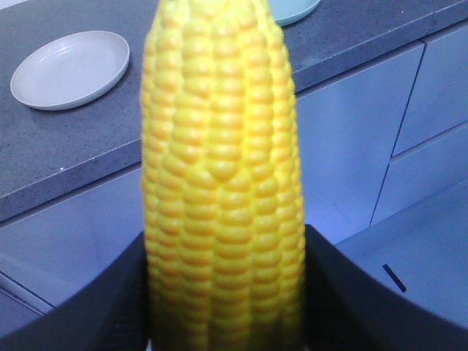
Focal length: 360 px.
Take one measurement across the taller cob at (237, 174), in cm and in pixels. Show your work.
Physical size ≈ 4.2 cm
Edges: (142, 176), (299, 174)
Apparent size = √((299 - 142)² + (176 - 174)²) = 157 px
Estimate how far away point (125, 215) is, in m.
0.618
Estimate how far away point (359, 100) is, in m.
0.678
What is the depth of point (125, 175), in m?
0.552
